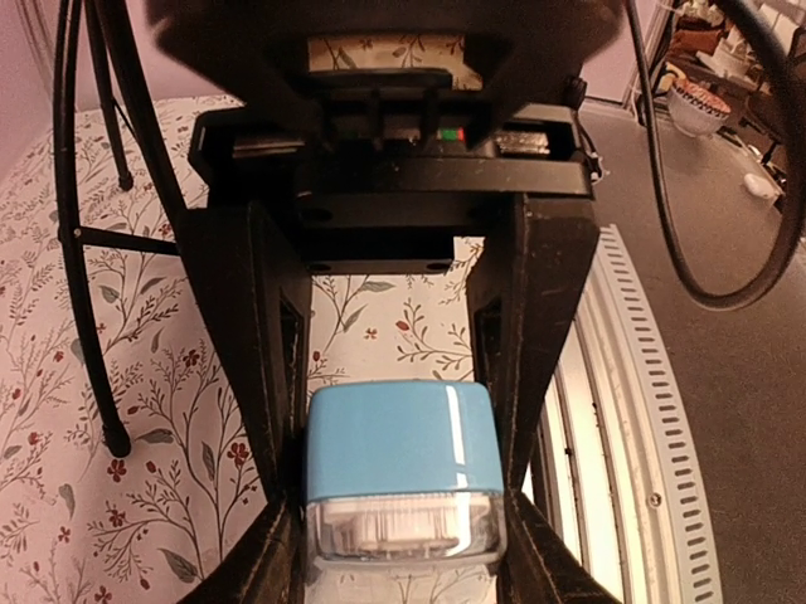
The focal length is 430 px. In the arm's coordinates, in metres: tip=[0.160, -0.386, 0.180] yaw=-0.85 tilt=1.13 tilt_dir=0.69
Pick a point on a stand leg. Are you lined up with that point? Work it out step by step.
Stand leg: pixel (93, 28)
Going straight down, the gripper lands at: (400, 513)
Offset right in the image ≈ -0.206 m
Offset up in the image ≈ 0.242 m
Image right, in the arm's axes = (cos(yaw), sin(yaw)) = (cos(-0.85), sin(-0.85)) = (0.660, -0.751)
Image up, in the arm's axes = (-sin(yaw), cos(yaw)) = (0.751, 0.660)
Move = offset right * image right + offset up * image up = -0.206 * (0.660, -0.751) + 0.242 * (0.751, 0.660) = (0.046, 0.314) m
Target = tip + move = (0.160, -0.386) + (0.046, 0.314) = (0.206, -0.072) m
Length of the move = sqrt(0.046^2 + 0.314^2) = 0.317 m
Lined up (within 0.02 m)? 0.317 >= 0.02, so no
